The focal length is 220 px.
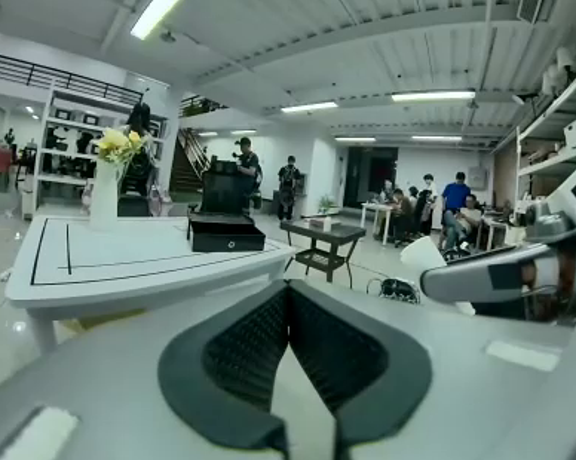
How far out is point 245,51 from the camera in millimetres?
2619

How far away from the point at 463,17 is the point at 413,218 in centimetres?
357.6

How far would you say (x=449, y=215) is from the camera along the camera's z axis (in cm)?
343.4

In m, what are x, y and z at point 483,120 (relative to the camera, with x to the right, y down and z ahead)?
(4.568, -2.260, 3.733)

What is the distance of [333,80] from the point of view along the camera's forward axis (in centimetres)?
328.5

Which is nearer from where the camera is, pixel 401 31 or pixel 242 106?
pixel 401 31

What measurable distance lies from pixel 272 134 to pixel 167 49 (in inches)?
113.58

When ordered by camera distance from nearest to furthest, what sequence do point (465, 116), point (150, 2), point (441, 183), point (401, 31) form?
point (150, 2) < point (401, 31) < point (465, 116) < point (441, 183)

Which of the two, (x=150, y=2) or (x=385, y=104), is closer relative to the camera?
(x=150, y=2)

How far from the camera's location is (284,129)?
4.786 meters

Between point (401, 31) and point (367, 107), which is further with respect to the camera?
point (367, 107)

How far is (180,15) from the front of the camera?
177.2 cm

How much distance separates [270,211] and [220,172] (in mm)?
2680

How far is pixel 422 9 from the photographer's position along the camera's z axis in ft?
4.300

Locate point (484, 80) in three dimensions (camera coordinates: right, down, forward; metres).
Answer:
(3.117, -2.124, 2.258)

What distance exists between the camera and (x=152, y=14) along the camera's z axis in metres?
1.341

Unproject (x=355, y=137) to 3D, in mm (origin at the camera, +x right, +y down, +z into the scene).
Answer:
(1594, -2118, 4749)

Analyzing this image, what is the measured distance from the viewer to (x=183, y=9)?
1662mm

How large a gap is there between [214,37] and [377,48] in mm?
2293

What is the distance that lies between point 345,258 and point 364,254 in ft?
5.174

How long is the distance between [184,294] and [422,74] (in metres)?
4.004

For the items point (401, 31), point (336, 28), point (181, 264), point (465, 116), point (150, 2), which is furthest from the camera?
point (465, 116)

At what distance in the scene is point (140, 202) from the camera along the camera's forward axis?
1.730 m
